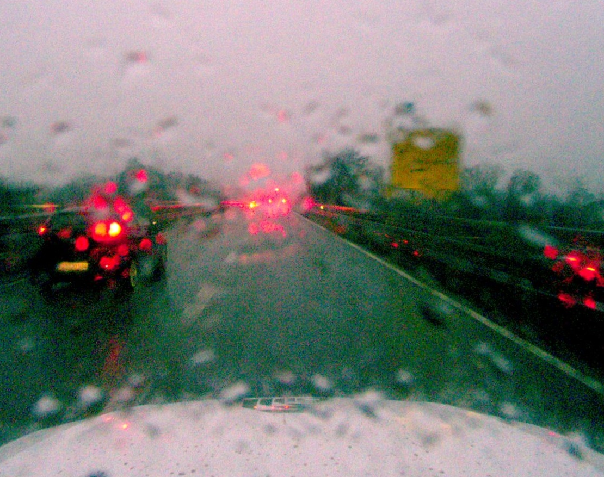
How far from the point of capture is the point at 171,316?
684cm

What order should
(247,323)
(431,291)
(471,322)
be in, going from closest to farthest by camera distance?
(247,323) < (471,322) < (431,291)

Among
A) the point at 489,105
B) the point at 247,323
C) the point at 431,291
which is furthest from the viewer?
the point at 489,105

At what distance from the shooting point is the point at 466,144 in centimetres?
1900

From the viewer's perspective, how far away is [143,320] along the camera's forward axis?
670 cm

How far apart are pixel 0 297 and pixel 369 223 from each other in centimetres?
1404

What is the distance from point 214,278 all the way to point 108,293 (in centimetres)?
251

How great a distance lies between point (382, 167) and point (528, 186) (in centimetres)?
496

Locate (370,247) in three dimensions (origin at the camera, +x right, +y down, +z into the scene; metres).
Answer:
(2.03, 0.23, 16.01)

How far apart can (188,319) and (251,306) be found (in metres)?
0.96

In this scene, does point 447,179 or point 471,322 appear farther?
point 447,179

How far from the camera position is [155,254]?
1042 cm

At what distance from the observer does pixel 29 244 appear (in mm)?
7028

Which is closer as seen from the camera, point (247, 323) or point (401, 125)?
point (247, 323)

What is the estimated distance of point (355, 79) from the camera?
18.8 m

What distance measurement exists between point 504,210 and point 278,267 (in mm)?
10614

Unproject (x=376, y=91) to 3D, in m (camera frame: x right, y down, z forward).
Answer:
(2.73, -5.31, 19.04)

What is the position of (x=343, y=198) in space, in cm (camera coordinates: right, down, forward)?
(151, -150, 1948)

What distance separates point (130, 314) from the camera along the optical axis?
7.26 m

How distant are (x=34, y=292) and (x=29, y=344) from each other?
2.26ft

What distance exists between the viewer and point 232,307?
24.3 feet

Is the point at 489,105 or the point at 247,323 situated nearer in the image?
the point at 247,323

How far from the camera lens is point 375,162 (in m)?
19.3
